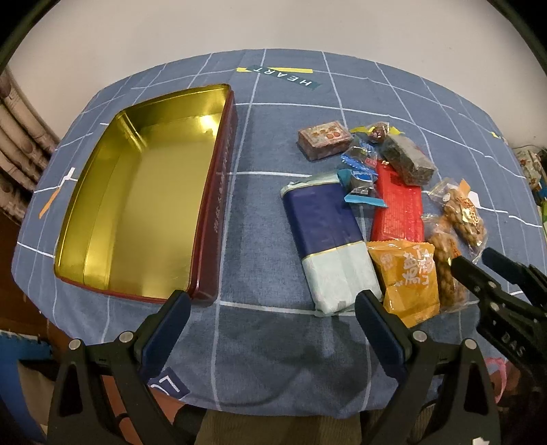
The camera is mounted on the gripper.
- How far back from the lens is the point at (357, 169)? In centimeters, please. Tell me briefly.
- The distance between the lens and the point at (357, 169) is 18.7 cm.
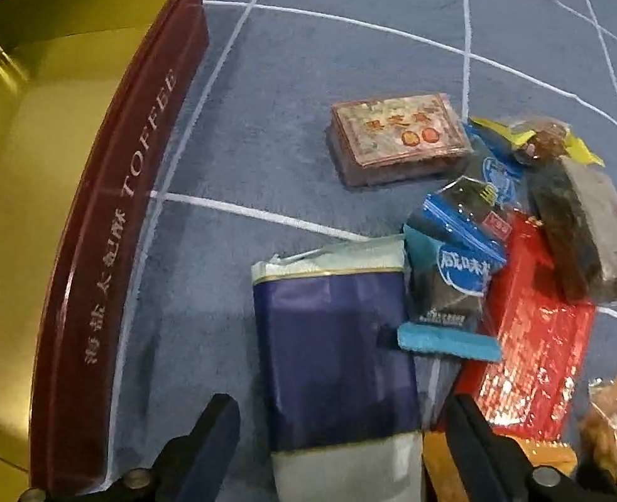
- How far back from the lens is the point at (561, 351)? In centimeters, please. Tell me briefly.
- The distance between the lens and the point at (561, 351) is 13.3 cm.
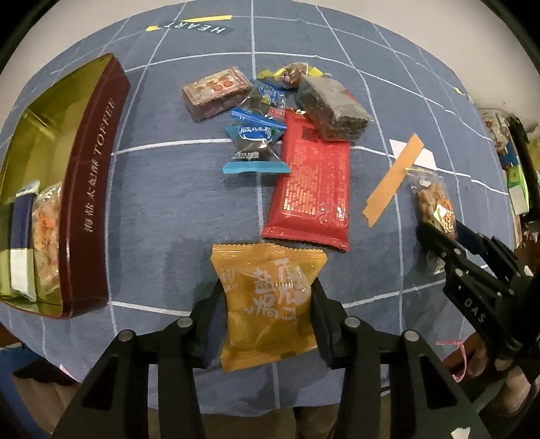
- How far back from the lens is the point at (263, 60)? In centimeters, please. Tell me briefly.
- The distance between the lens and the point at (263, 60) is 16.9 cm.
